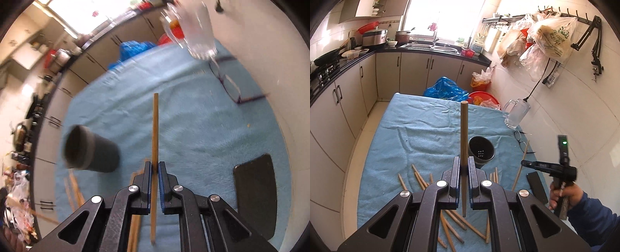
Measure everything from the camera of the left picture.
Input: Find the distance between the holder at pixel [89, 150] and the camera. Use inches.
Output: 6.8
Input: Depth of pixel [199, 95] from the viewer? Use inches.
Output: 8.5
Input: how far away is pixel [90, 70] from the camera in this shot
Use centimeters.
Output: 119.6
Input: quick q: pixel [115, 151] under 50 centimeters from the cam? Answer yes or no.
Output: yes
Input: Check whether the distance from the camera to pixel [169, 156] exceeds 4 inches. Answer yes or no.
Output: yes
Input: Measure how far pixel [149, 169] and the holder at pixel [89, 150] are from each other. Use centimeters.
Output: 12.0
